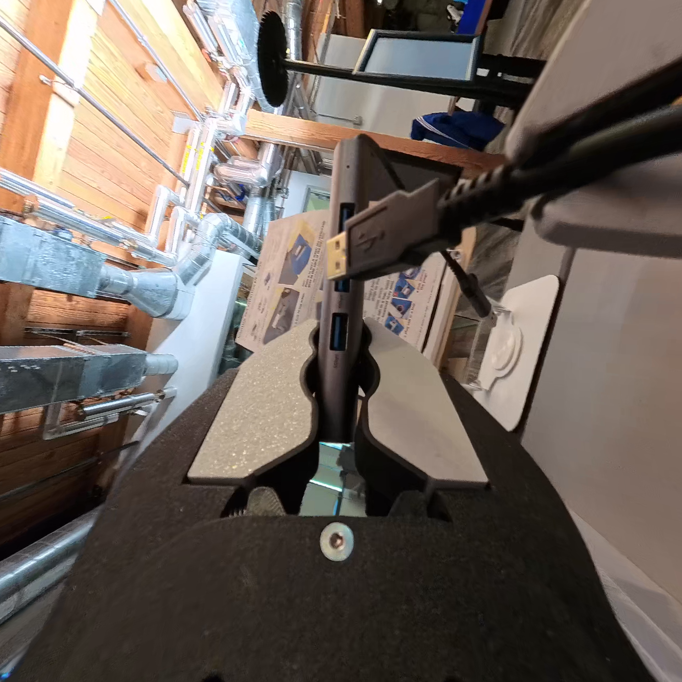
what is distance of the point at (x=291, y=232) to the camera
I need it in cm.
55.4 cm

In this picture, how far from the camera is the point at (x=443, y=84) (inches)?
28.3 in

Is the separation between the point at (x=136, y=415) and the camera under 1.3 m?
no

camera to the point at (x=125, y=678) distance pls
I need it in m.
0.036 m

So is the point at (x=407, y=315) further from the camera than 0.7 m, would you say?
no

